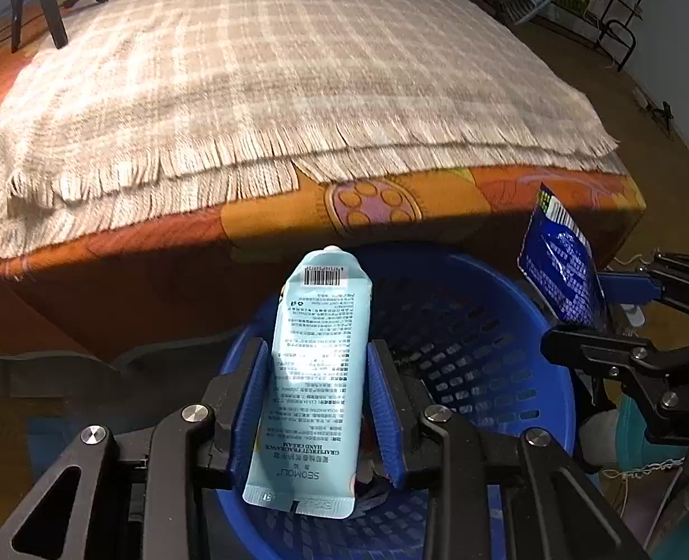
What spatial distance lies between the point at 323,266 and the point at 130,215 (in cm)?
10.7

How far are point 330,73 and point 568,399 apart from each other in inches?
11.91

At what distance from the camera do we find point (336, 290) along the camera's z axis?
134 millimetres

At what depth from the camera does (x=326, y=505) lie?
0.099m

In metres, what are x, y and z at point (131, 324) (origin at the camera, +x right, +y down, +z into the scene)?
(-0.157, 0.035, 0.219)

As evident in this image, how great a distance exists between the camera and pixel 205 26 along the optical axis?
9.20 inches

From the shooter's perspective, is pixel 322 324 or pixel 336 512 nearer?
pixel 336 512

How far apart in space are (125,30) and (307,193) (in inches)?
11.03

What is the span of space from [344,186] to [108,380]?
1.338 ft

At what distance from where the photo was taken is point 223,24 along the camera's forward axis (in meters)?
0.239

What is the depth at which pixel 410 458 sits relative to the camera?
0.069 meters

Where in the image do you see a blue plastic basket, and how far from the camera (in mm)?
[474,350], 304 mm

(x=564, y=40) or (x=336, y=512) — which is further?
(x=564, y=40)

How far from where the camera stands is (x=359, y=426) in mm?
111

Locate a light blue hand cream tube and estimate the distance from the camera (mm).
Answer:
[316,366], 118 mm

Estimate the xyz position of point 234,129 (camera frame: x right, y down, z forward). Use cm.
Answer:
(-6.5, -9.1, 18.7)

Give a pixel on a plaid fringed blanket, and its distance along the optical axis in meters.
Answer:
[268, 77], 0.207 meters

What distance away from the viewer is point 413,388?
0.093m

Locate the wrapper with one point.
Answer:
(557, 265)

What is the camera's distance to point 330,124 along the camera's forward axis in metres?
0.202

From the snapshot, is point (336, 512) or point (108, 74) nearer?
point (336, 512)
